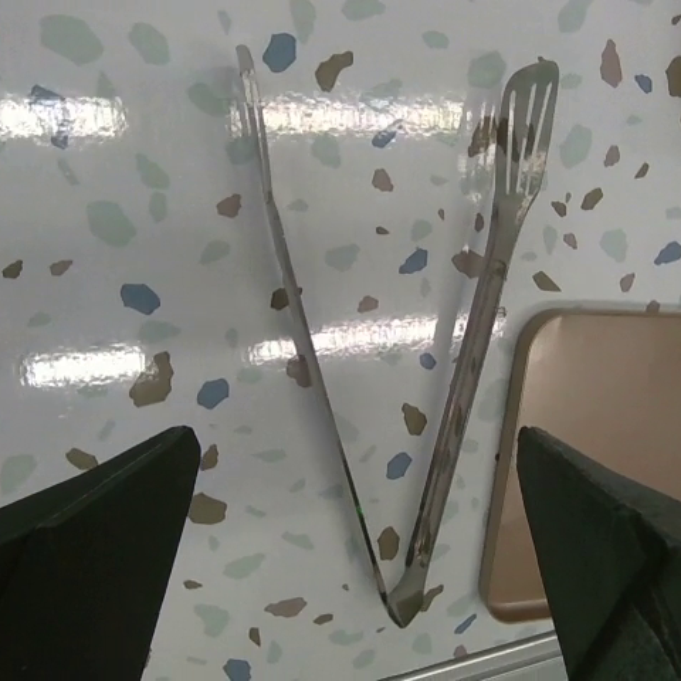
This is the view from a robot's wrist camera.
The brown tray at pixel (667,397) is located 0.248 metres from the end effector's fingertips.
